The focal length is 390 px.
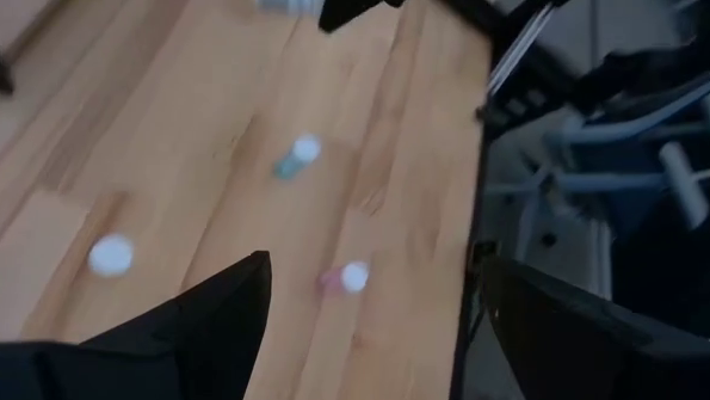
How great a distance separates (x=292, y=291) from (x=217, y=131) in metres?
0.18

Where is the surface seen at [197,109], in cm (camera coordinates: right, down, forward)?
(-16.2, -9.3, 39.4)

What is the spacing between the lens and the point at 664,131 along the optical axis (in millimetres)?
1579

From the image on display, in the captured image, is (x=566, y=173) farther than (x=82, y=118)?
Yes

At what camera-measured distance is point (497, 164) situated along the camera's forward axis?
2.02 m

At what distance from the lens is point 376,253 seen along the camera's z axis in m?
0.46

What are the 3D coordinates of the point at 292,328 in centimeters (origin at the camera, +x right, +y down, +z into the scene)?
(-6.2, 13.0, 38.5)

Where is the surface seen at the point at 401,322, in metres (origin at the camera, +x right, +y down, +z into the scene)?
(0.055, 0.145, 0.454)

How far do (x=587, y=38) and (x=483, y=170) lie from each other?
10.245 ft

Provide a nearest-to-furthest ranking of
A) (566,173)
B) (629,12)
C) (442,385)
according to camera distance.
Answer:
(442,385)
(566,173)
(629,12)

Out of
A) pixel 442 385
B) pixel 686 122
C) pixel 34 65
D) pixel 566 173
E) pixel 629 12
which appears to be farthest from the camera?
pixel 629 12

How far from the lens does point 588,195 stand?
145.7 centimetres

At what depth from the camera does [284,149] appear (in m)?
0.43

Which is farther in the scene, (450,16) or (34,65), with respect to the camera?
(450,16)

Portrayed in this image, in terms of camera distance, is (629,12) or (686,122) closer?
(686,122)

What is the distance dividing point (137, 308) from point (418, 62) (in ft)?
1.63

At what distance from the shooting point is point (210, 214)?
14.68 inches

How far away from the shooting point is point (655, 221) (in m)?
1.39

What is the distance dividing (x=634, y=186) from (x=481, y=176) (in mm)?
1017

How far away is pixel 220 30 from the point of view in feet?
1.42

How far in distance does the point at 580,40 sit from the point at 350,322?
332.8 centimetres

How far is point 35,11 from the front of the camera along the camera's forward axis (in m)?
0.30

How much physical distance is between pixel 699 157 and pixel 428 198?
1671 millimetres
